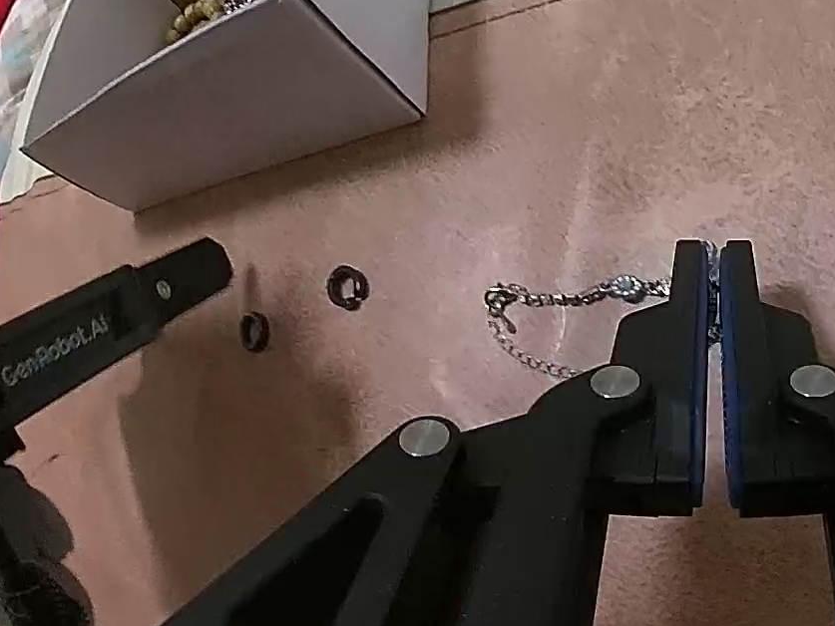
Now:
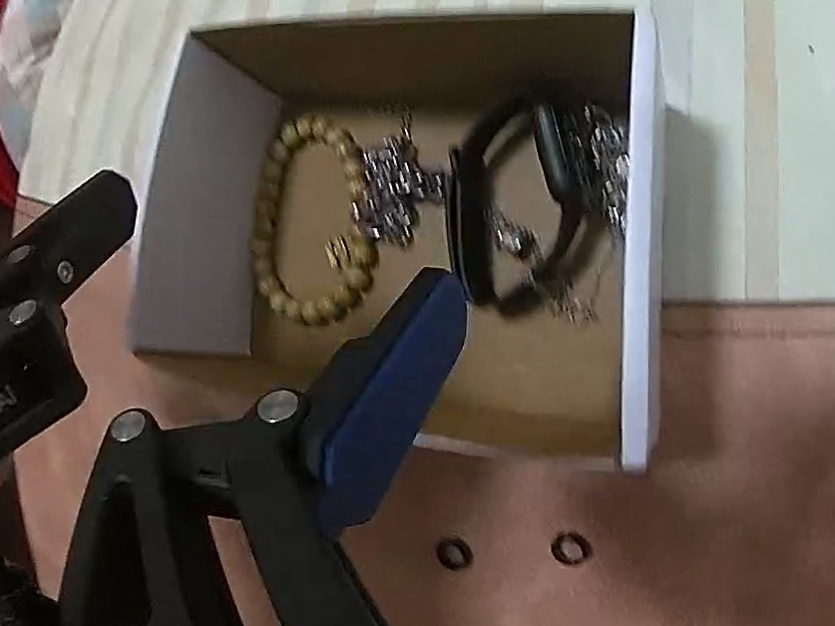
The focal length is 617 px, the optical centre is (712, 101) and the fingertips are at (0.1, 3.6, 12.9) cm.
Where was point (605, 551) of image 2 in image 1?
[382, 279]
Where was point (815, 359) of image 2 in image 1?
[573, 13]
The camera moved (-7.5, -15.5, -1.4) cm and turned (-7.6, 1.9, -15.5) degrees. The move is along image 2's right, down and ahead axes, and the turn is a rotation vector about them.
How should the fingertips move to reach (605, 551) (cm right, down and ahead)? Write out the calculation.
Match in image 1: (382, 279)
Lens distortion: too large to triangulate
Depth by eye ≈ 17.2 cm
Right of the camera ≈ -3.8 cm
Down from the camera ≈ 15.9 cm
From the fingertips = (right, down, depth) − fingertips = (-3.8, 15.9, 17.2) − (0.1, 3.6, 12.9) = (-3.9, 12.3, 4.3) cm
Would the fingertips close on that exact spot? no
